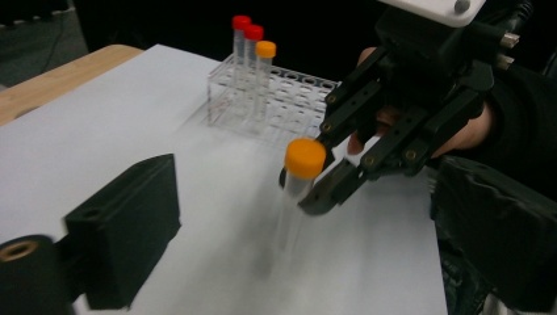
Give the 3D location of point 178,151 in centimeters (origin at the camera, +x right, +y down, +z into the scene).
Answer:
(-12.0, -0.8, 33.9)

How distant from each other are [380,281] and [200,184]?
0.657 ft

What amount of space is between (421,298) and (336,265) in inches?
3.02

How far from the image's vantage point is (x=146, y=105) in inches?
15.62

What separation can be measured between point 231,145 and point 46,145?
8.08 inches

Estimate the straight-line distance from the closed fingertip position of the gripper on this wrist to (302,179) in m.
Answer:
0.043

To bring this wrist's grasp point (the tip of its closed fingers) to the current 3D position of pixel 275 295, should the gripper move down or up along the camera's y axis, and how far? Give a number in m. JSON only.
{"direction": "down", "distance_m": 0.105}

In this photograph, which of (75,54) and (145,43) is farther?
(75,54)

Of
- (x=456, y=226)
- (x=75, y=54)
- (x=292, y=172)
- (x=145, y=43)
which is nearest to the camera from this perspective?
(x=456, y=226)

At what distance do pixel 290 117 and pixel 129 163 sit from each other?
0.679 feet

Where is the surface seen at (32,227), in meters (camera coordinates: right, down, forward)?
(-0.212, 0.060, 0.243)

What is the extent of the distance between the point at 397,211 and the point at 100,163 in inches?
13.02

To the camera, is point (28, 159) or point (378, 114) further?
point (28, 159)

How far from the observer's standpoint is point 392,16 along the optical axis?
6.34 inches

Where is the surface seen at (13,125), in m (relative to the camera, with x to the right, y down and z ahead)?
(-0.310, -0.038, 0.331)

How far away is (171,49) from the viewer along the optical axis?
1.771ft

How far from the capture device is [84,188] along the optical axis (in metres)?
0.281

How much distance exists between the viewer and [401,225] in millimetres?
305

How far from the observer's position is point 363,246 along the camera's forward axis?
279 mm

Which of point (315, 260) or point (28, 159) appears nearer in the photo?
point (315, 260)

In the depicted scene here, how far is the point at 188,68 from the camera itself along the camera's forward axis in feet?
1.617

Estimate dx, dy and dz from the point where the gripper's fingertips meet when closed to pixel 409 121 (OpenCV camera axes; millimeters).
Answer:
(68, -29, 56)

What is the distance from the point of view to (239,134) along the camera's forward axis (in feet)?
1.241

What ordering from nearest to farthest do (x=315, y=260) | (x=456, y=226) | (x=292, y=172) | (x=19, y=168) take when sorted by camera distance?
(x=456, y=226) → (x=292, y=172) → (x=315, y=260) → (x=19, y=168)

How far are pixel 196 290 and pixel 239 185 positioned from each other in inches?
4.64

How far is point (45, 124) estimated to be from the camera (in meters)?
0.340

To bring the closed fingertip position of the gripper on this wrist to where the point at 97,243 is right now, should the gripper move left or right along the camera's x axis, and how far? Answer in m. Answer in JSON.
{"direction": "left", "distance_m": 0.051}
